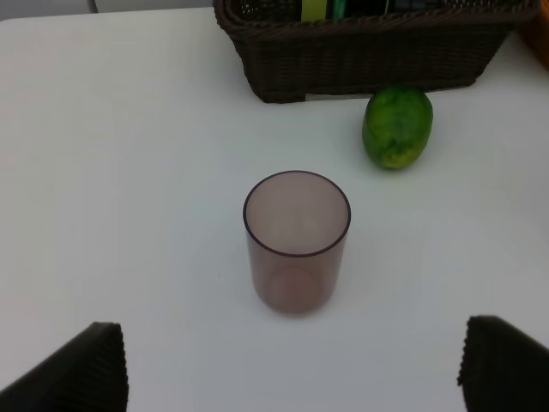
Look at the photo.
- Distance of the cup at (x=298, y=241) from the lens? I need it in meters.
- 0.39 meters
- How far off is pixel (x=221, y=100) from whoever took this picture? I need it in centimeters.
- 55 centimeters
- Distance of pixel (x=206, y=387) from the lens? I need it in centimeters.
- 37 centimeters
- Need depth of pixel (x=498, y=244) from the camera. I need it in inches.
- 17 inches
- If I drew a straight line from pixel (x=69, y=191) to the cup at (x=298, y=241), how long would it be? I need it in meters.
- 0.23 meters
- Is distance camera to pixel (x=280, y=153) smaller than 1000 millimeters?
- yes
